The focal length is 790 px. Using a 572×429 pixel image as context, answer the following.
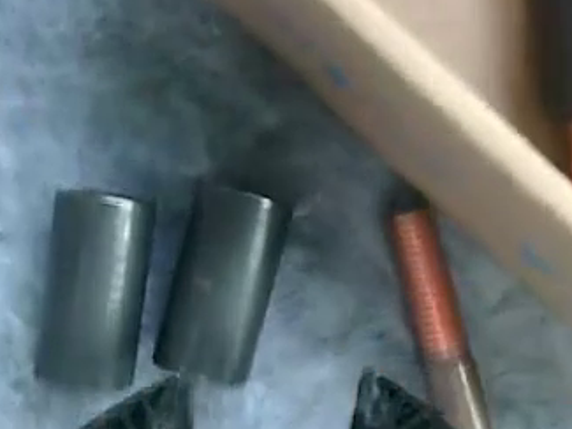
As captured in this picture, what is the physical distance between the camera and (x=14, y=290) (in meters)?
0.147

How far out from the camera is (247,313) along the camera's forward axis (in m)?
0.138

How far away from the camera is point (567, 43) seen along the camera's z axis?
0.456 ft

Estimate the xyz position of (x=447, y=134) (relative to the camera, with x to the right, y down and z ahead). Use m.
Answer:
(0.022, -0.011, 0.108)

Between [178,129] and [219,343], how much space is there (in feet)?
0.136

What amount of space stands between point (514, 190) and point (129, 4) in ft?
0.266

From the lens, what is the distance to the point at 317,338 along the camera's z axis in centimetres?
15.3

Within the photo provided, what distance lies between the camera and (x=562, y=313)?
0.153 m

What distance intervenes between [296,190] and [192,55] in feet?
0.105

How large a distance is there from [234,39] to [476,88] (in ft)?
0.153

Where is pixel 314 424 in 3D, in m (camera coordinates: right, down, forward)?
(0.005, 0.041, 0.153)

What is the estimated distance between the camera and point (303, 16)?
11.3 cm

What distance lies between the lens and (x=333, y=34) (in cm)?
10.9

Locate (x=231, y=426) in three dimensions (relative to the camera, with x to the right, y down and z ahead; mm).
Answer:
(-11, 41, 152)

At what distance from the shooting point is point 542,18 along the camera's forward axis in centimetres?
14.4

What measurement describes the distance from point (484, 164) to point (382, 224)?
47 mm

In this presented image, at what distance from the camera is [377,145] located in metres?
0.147
